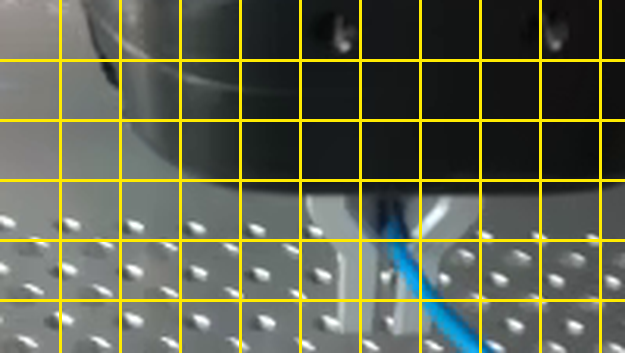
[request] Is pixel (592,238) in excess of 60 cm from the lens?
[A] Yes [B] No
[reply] B
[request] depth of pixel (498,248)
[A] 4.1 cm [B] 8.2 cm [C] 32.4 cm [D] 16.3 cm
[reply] C
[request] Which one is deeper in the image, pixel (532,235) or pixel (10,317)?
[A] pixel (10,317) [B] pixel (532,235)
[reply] B
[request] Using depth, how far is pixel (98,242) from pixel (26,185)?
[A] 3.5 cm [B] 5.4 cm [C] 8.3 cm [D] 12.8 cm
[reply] A
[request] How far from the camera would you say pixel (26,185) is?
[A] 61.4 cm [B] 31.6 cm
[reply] B
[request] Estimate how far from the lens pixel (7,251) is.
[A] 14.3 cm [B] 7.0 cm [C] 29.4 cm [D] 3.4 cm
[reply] C
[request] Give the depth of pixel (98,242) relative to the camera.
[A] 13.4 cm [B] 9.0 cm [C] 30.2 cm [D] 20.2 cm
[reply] C
